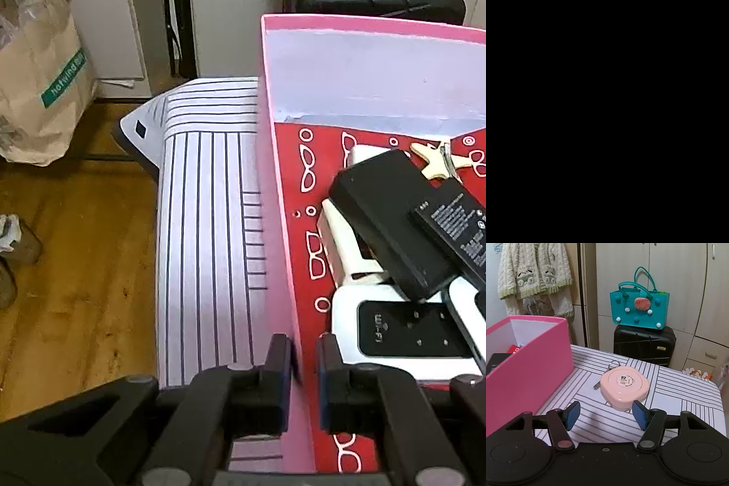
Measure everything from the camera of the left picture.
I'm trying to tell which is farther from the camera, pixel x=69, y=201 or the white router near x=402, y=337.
pixel x=69, y=201
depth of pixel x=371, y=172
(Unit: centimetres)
27.5
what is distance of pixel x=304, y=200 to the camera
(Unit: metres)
0.313
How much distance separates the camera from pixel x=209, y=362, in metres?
0.269
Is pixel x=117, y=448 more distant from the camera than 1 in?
yes
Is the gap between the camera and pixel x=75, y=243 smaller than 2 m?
yes
